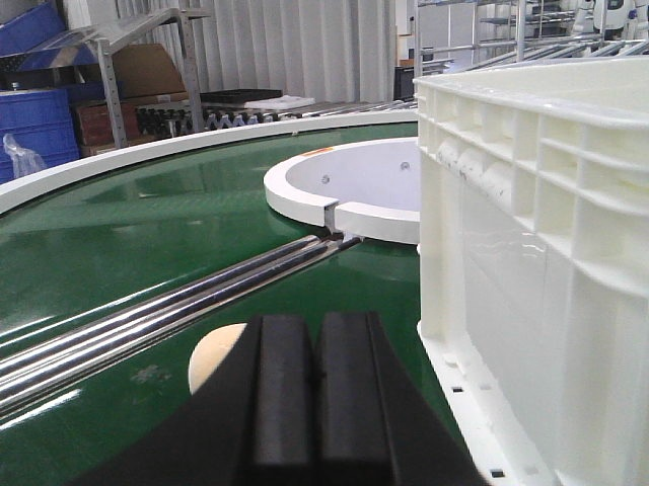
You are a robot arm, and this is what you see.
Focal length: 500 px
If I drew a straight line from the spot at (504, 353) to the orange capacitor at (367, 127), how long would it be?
This photo doesn't show any orange capacitor.
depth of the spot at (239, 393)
About 8.5 centimeters
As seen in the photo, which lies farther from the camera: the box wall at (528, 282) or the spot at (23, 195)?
The spot at (23, 195)
